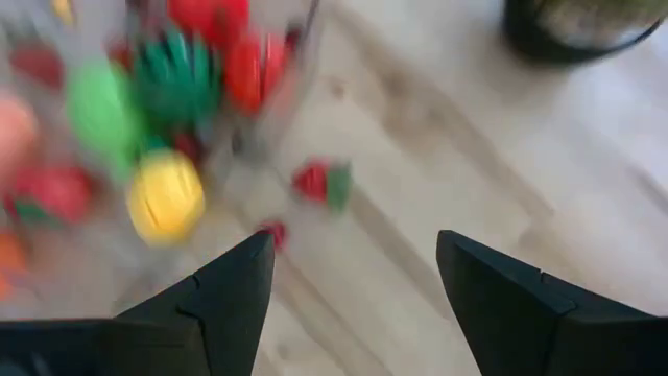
Query: Should the TCP slide left or right to align with the yellow fruit at (165, 198)?
Result: Left
Query: How far does the camera sit from the yellow fruit at (165, 198)? Say it as you would aloud.
Result: Twenty-two centimetres
